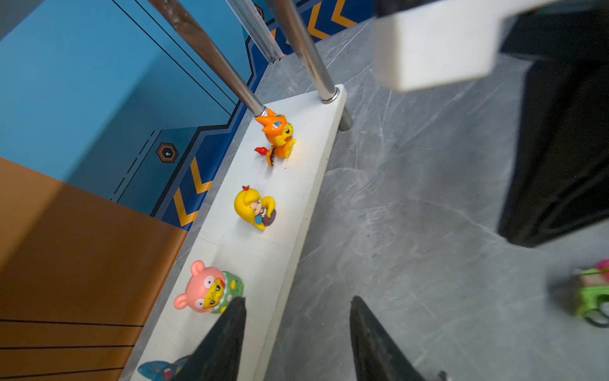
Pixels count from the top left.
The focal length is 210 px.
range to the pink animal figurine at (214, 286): 215mm
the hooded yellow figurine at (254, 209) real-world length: 57mm
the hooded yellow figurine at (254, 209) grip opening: 30mm
